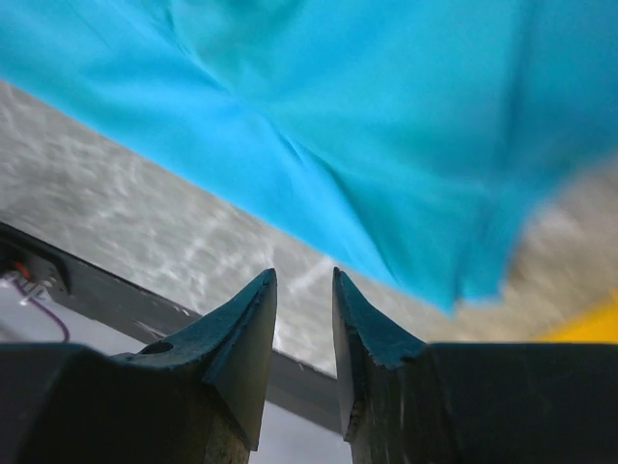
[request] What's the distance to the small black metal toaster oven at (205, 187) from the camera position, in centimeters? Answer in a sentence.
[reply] The camera can't see the small black metal toaster oven from here.
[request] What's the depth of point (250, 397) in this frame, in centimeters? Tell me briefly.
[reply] Somewhere near 9.3 cm.
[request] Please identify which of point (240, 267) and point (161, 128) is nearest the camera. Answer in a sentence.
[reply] It's point (161, 128).
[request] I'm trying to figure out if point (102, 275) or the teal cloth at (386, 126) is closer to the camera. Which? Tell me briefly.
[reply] Looks like the teal cloth at (386, 126).
